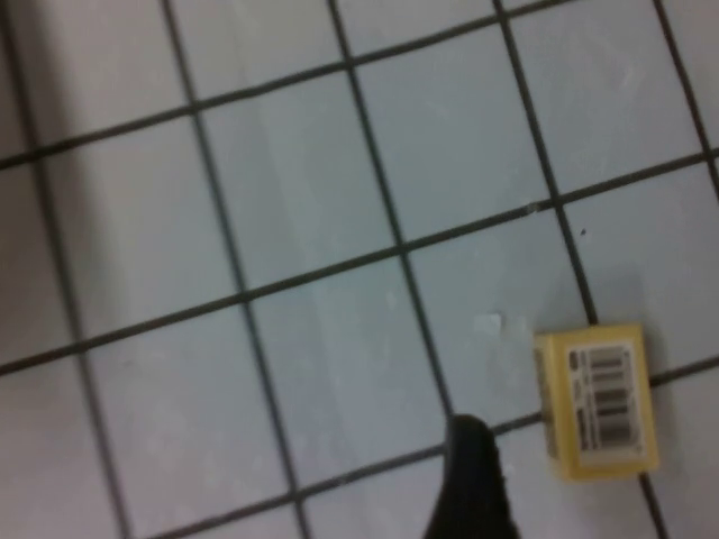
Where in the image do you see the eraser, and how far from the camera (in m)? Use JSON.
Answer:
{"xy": [595, 398], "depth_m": 0.165}

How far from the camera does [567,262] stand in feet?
0.57

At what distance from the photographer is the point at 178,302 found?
169mm

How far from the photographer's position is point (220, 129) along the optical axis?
0.17 m

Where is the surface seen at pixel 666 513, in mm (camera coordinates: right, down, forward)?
(80, 60, 172)

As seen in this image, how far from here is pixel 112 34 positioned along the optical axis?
173 millimetres

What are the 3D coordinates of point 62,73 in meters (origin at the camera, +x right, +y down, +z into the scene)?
(-0.072, -0.051, 0.172)

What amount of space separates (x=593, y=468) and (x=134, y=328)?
11.7 cm

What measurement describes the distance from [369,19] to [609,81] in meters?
0.07

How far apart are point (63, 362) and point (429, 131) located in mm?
108

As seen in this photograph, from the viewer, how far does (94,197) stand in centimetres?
17.0

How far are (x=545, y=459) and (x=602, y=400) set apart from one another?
21 millimetres

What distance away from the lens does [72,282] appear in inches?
6.63

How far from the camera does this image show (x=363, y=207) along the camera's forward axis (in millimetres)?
173

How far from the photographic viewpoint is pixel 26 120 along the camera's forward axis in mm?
171
